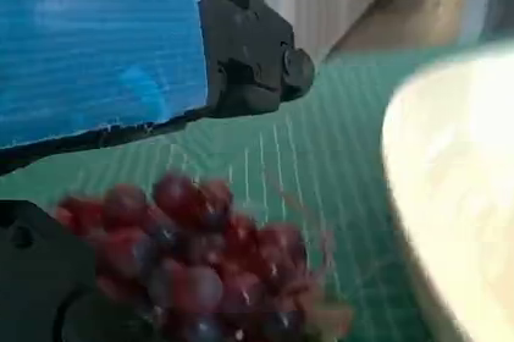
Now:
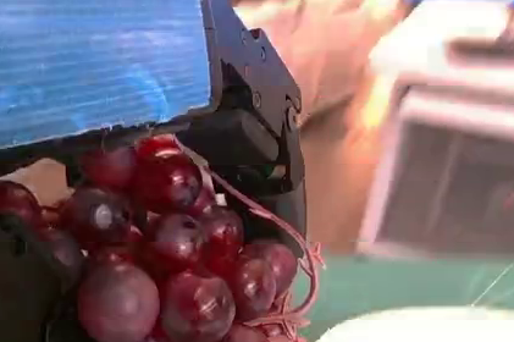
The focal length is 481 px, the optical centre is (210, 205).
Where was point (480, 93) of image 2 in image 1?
out of view
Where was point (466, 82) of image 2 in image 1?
out of view
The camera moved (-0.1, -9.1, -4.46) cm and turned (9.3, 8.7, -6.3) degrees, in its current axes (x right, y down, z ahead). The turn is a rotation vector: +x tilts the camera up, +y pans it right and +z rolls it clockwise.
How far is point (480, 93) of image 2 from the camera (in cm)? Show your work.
In image 1: out of view, so can't triangulate
Depth ≈ 107.0 cm
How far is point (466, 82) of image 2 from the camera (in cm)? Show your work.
In image 1: out of view, so can't triangulate
Depth ≈ 104.8 cm
